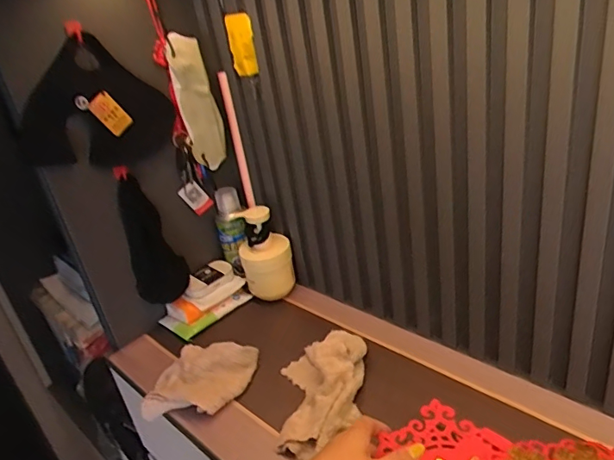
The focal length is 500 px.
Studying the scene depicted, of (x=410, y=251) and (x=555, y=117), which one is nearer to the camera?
(x=555, y=117)

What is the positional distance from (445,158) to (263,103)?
27.7 cm

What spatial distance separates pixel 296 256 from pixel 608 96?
479 mm

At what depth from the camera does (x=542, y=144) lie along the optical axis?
44.0cm

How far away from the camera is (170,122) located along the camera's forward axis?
0.692 m

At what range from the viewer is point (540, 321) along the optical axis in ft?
1.713

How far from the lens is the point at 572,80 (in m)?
0.402

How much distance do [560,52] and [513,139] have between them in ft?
0.273

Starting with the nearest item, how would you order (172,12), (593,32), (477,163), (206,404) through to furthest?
(593,32) < (477,163) < (206,404) < (172,12)

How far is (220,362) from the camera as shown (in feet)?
2.037

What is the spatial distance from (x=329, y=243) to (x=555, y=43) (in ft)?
1.277

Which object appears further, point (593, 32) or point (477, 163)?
point (477, 163)

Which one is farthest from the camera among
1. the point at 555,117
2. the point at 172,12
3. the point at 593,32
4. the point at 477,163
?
the point at 172,12

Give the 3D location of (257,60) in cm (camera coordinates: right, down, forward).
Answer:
(-6.4, -21.9, 64.6)

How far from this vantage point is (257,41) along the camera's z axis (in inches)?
24.80

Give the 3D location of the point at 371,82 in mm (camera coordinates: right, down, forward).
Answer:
(69, -159, 536)

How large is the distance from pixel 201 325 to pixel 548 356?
1.496 feet

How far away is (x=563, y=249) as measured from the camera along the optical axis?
46.8cm

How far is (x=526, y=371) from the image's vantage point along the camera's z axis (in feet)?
1.830

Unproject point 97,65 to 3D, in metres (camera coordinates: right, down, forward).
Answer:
(-0.247, -0.195, 0.591)

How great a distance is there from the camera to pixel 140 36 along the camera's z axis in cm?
62.9

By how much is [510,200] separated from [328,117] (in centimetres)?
23.5

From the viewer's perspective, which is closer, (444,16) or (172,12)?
(444,16)
